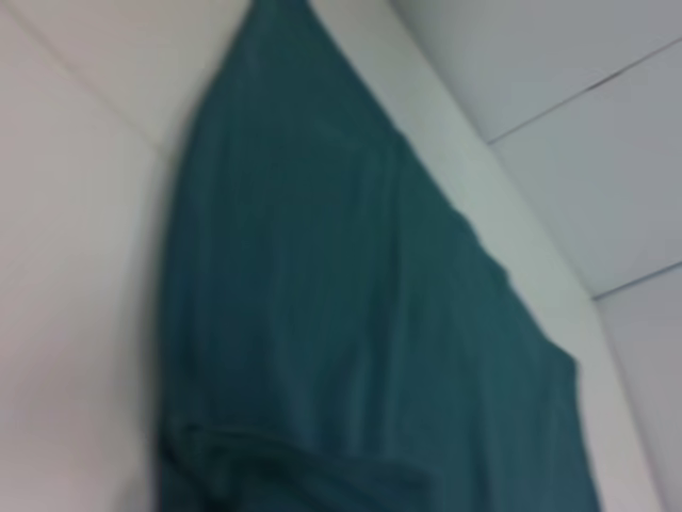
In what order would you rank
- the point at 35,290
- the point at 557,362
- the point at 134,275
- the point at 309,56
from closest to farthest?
the point at 35,290, the point at 134,275, the point at 309,56, the point at 557,362

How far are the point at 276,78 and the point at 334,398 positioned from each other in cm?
21.3

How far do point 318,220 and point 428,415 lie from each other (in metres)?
0.136

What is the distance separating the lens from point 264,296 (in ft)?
0.994

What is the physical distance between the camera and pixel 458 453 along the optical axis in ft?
1.332

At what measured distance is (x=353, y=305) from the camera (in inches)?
14.72

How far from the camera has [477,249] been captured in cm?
63.0

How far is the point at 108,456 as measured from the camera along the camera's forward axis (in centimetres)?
20.0

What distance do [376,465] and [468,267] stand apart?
0.304 metres

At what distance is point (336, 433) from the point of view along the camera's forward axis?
0.983 feet

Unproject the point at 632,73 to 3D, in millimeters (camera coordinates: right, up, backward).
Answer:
(384, 242, -846)

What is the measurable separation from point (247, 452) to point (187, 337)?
0.161 ft

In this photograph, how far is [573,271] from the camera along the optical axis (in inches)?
42.07

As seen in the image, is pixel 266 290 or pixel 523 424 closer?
pixel 266 290

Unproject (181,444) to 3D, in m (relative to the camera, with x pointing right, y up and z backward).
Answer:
(-0.051, -0.062, -0.219)

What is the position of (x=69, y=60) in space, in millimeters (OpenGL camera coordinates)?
(-107, 81, -266)

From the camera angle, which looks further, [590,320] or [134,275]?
[590,320]

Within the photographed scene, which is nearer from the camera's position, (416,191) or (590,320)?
(416,191)

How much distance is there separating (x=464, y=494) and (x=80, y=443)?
0.260 metres

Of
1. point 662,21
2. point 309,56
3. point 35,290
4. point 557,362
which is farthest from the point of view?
point 662,21

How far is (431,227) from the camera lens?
1.787ft

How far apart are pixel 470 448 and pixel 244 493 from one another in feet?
0.747

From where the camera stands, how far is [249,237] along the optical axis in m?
0.314
